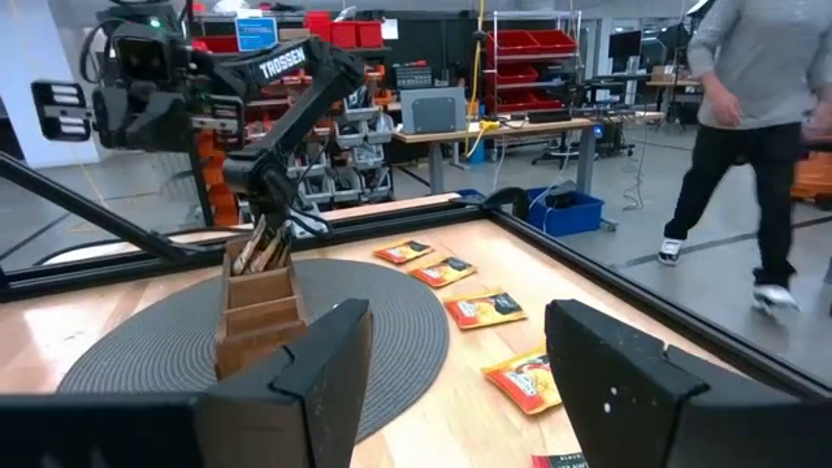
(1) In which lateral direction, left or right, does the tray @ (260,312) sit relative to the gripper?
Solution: Left.
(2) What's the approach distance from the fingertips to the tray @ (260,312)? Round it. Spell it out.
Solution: Twenty-six centimetres.
